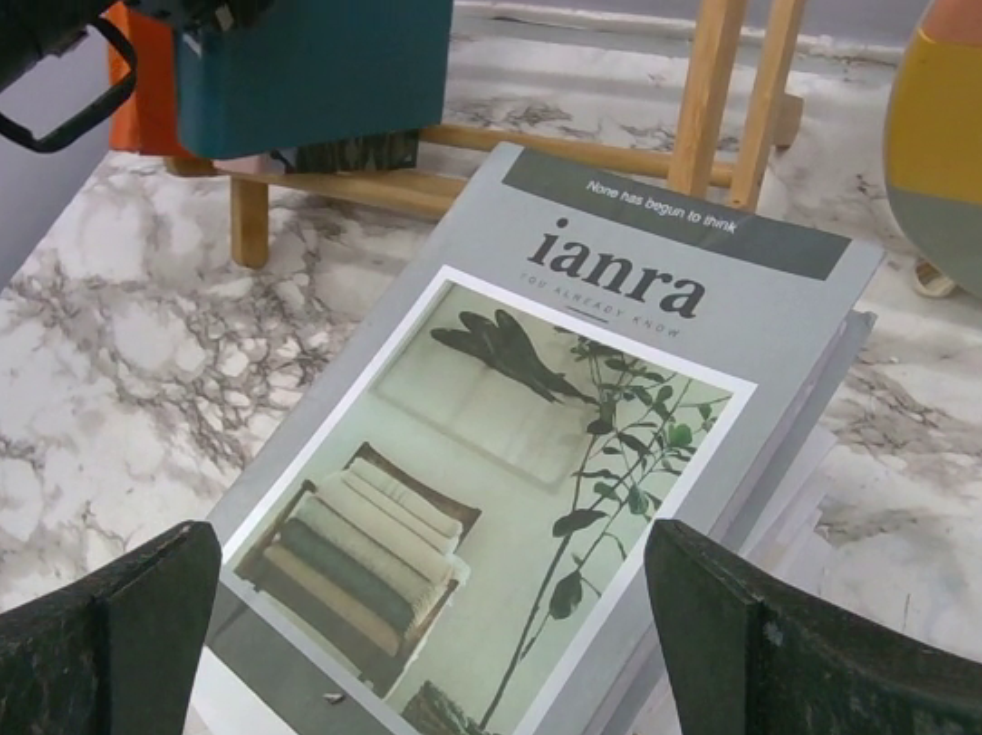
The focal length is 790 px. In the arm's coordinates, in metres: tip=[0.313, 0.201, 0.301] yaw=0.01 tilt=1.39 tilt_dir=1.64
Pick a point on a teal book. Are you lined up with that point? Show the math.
Teal book: at (325, 75)
Going straight down, the gripper lands at: (532, 643)
Error right in the picture ≈ -0.099 m
Error up in the picture ≈ 0.311 m
Picture right, in the arm's axes = (cos(yaw), sin(yaw)) = (cos(0.01), sin(0.01)) = (1.000, 0.010)
Picture up, in the arm's axes = (-sin(yaw), cos(yaw)) = (-0.010, 1.000)
Move = error right * picture right + error up * picture up = -0.099 * (1.000, 0.010) + 0.311 * (-0.010, 1.000) = (-0.102, 0.310) m
New position = tip + move = (0.313, 0.201) + (-0.102, 0.310) = (0.211, 0.511) m
Distance to move = sqrt((-0.102)^2 + 0.310^2) = 0.326 m
Lined up (within 0.02 m)? 0.326 >= 0.02, so no
